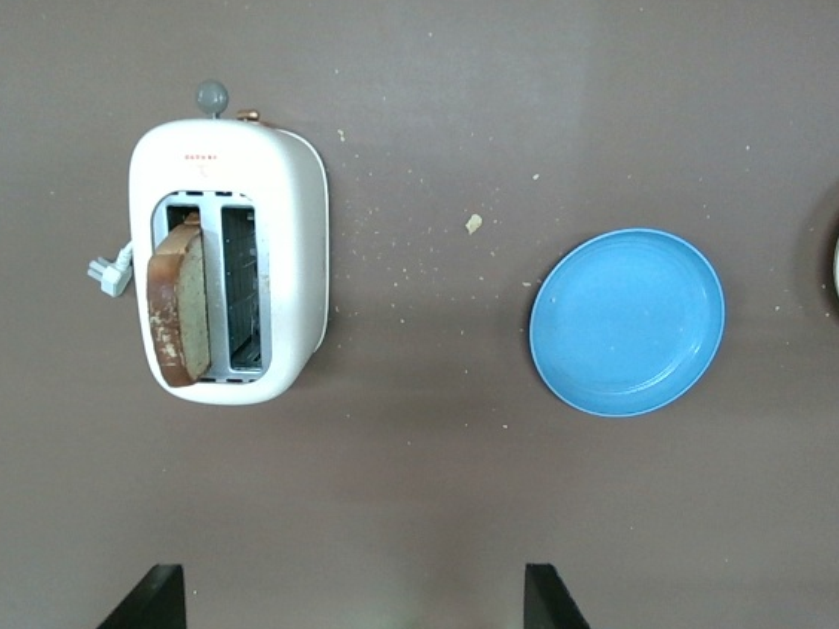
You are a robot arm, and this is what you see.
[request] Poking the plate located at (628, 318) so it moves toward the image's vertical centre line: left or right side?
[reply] Right.
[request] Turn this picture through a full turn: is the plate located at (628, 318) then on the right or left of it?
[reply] Right.
